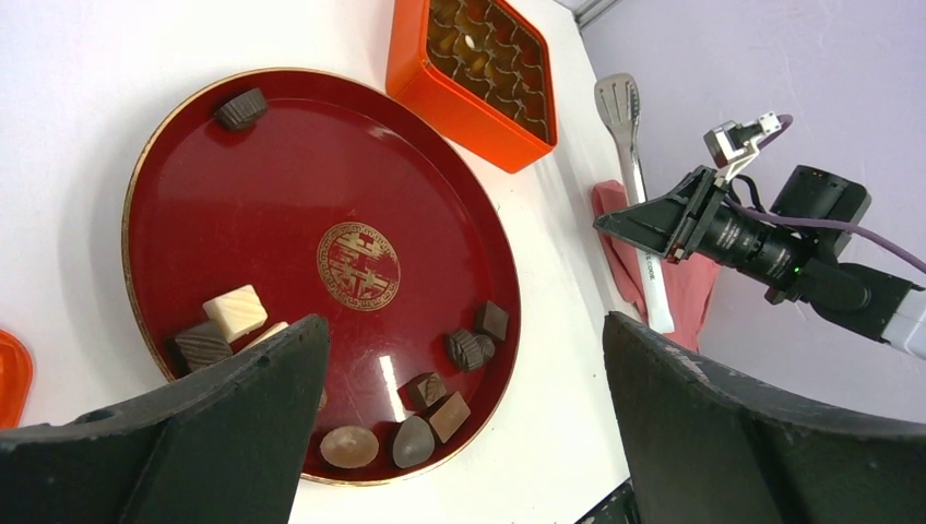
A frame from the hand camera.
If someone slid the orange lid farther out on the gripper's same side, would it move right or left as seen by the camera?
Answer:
left
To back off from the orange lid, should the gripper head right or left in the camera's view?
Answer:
right
